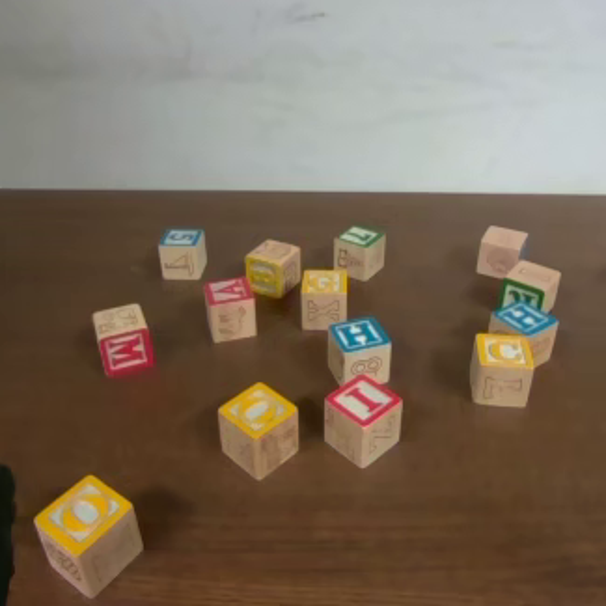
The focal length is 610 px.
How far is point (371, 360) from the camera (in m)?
0.358
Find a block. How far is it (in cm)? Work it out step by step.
Location: (88, 528)
Edges: (54, 567), (124, 500)
Apparent size = sqrt((124 - 54)^2 + (567 - 500)^2) = 97 px
Actual size: about 4.1 cm
Depth = focal length * actual size / apparent size = 610 * 4.1 / 97 = 25.8 cm
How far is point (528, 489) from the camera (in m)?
0.304
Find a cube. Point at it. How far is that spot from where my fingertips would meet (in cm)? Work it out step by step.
Where the fingertips would meet: at (303, 486), depth: about 9.5 cm
Cube: at (258, 416), depth: about 30.6 cm
Ahead = object depth - fingertip depth = 30.6 - 9.5 = 21.1 cm
Right of the fingertips: about -2.5 cm
Down from the fingertips: about 3.9 cm
Distance = sqrt(ahead^2 + right^2 + down^2) = sqrt(21.1^2 + (-2.5)^2 + 3.9^2) = 21.6 cm
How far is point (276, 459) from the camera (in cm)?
31.4
